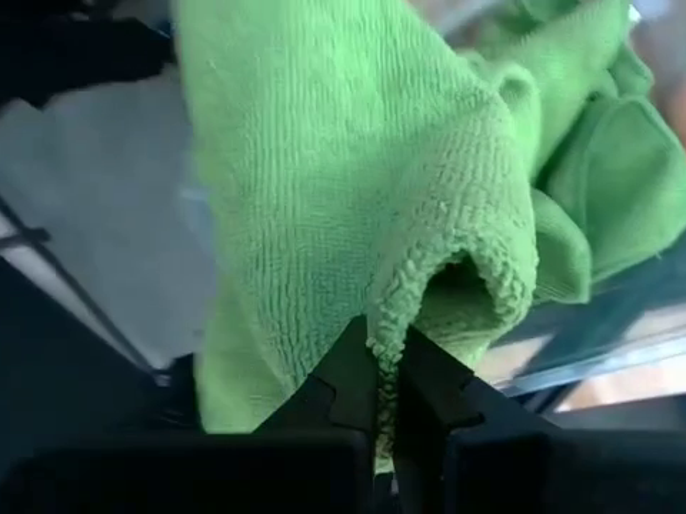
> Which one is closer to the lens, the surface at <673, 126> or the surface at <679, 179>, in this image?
the surface at <679, 179>
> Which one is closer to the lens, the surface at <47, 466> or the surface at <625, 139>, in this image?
the surface at <47, 466>
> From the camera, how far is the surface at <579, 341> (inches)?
around 9.9 in
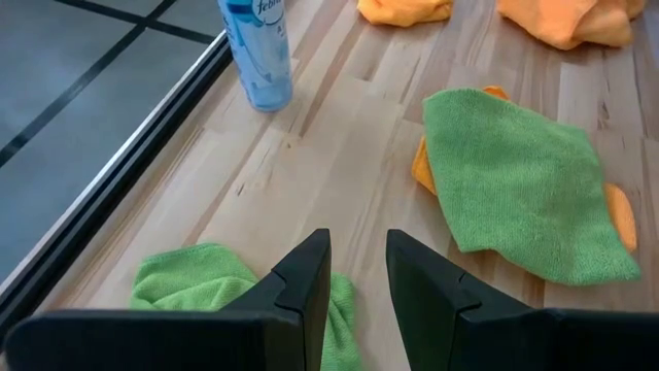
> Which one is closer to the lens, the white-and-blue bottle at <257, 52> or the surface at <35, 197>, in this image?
the white-and-blue bottle at <257, 52>
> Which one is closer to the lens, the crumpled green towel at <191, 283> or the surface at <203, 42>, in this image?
the crumpled green towel at <191, 283>
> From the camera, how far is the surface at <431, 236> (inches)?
around 12.5 in
